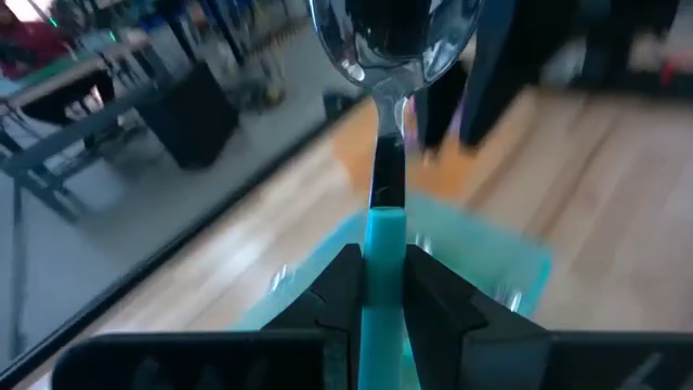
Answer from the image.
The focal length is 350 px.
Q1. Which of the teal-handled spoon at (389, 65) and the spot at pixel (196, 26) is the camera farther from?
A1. That's the spot at pixel (196, 26).

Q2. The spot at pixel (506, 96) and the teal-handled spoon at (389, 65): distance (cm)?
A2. I'd say 9.1 cm.

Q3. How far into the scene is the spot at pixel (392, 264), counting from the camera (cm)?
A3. It's about 9.6 cm away.

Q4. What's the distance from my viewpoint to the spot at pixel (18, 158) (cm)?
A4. It's roughly 249.4 cm from the lens.

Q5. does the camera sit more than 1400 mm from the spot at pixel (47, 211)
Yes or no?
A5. Yes.

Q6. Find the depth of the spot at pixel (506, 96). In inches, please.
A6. That's 6.9 in.

